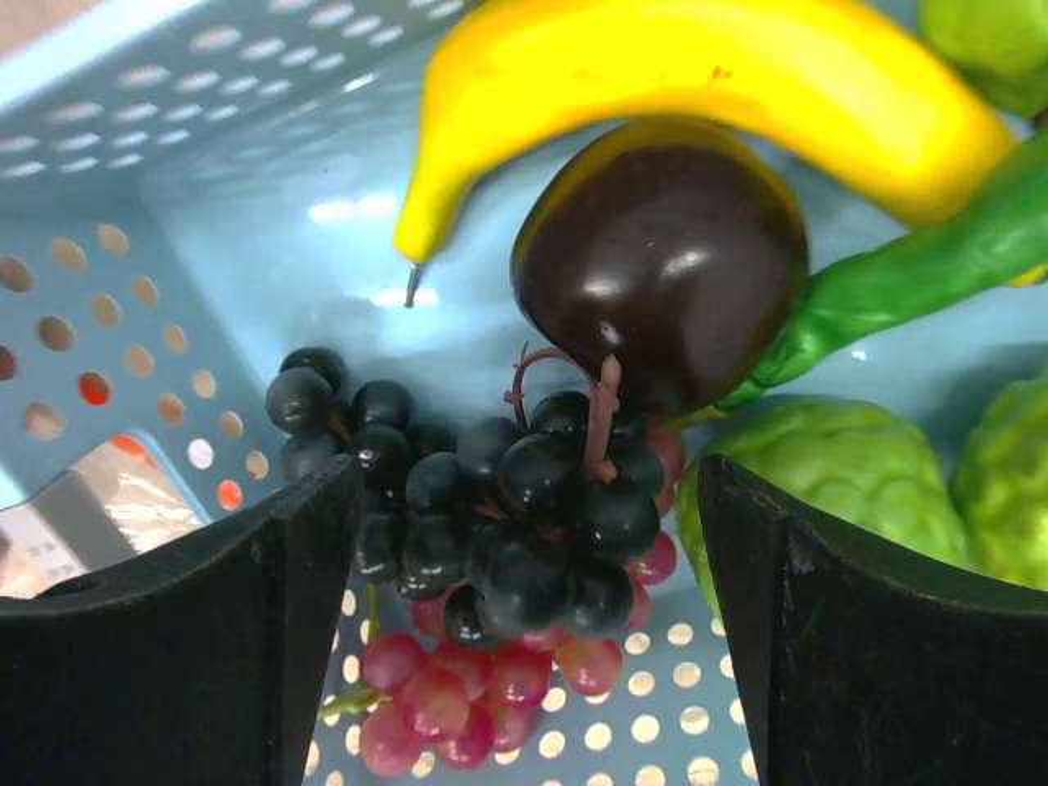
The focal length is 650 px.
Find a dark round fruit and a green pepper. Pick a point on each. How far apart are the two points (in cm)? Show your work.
Dark round fruit: at (662, 254), depth ≈ 12.4 cm
Green pepper: at (917, 279), depth ≈ 12.4 cm
Difference in the image plane ≈ 5.0 cm
Depth difference = 12.4 - 12.4 = 0.0 cm
Straight-line distance = √(difference in the image plane² + depth difference²) = √(5.0² + 0.0²) = 5.0 cm
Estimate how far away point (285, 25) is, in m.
0.109
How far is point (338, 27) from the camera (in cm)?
12.1
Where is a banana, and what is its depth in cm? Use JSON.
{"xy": [688, 82], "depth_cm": 12.8}
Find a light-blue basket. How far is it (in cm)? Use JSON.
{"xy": [197, 100], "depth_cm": 13.1}
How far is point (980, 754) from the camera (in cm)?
6.0
